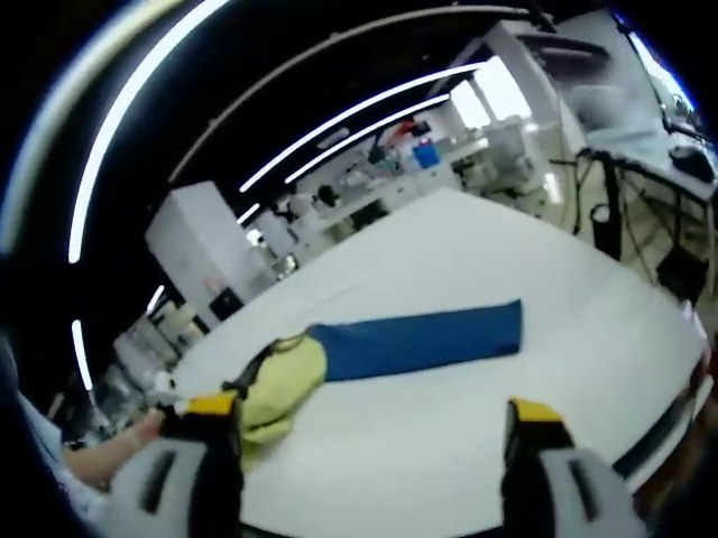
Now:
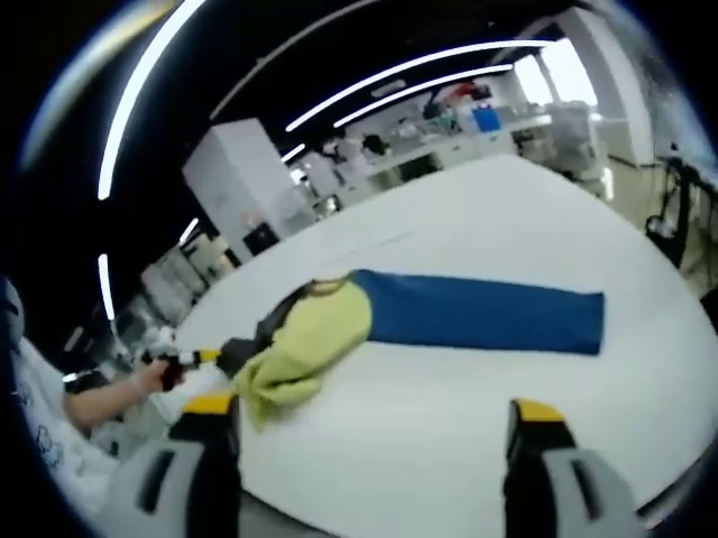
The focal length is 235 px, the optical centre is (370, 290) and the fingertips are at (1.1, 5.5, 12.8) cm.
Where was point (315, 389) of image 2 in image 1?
[287, 429]
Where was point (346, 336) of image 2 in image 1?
[307, 382]
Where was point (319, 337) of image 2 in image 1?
[285, 386]
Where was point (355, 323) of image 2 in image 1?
[313, 370]
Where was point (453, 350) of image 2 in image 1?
[397, 376]
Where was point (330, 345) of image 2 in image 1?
[295, 391]
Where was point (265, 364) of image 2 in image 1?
[244, 413]
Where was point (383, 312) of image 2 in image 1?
[336, 357]
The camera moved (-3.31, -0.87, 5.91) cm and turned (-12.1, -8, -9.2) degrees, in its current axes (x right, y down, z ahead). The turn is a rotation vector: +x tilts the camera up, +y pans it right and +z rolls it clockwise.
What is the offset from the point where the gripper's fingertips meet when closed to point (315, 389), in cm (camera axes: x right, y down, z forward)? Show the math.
Same point in image 1: (287, 429)
Lens distortion: too large to triangulate
Estimated depth ≈ 29.2 cm
Right of the camera ≈ -7.4 cm
Down from the camera ≈ 13.4 cm
From the fingertips = (right, down, depth) − fingertips = (-7.4, 13.4, 29.2) − (1.1, 5.5, 12.8) = (-8.5, 7.9, 16.4) cm
Between the fingers? no
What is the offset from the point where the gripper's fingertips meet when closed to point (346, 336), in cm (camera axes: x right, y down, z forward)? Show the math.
Same point in image 1: (307, 382)
Lens distortion: too large to triangulate
Estimated depth ≈ 34.5 cm
Right of the camera ≈ -3.6 cm
Down from the camera ≈ 7.0 cm
From the fingertips = (right, down, depth) − fingertips = (-3.6, 7.0, 34.5) − (1.1, 5.5, 12.8) = (-4.7, 1.5, 21.7) cm
Between the fingers? no
